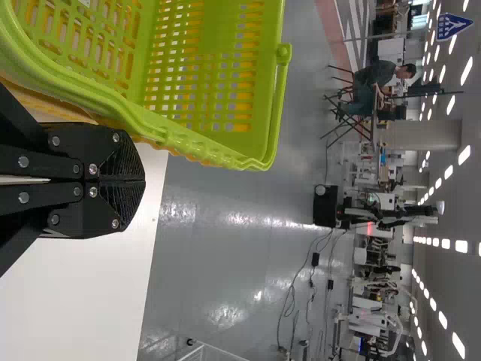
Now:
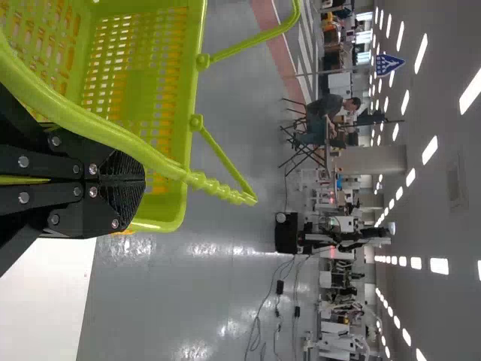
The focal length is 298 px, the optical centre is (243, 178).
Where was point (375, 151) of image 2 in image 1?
[424, 126]
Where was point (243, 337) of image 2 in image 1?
[278, 303]
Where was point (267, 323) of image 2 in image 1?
[301, 292]
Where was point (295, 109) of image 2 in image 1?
[341, 77]
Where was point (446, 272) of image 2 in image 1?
out of view
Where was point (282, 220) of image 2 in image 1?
[321, 193]
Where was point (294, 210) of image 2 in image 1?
[333, 183]
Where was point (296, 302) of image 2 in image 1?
[330, 275]
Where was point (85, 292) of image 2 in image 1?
[155, 238]
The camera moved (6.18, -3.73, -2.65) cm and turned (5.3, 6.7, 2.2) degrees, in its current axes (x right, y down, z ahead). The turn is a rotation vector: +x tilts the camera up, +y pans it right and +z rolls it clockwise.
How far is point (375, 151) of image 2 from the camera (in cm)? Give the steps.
Same point in image 1: (424, 126)
Lens distortion: small
With the camera's turn undone = (424, 126) rotated by (-5.3, -6.7, -2.2) degrees = (376, 151)
Shift in x = 376 − 375 = 1 px, too small to triangulate
Depth by eye ≈ 841.5 cm
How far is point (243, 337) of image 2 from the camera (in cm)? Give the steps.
Same point in image 1: (278, 303)
Lens distortion: small
With the camera's turn undone = (278, 303) rotated by (-5.3, -6.7, -2.2) degrees = (249, 335)
Shift in x = 249 − 243 = 6 px, too small to triangulate
Depth by eye ≈ 307.3 cm
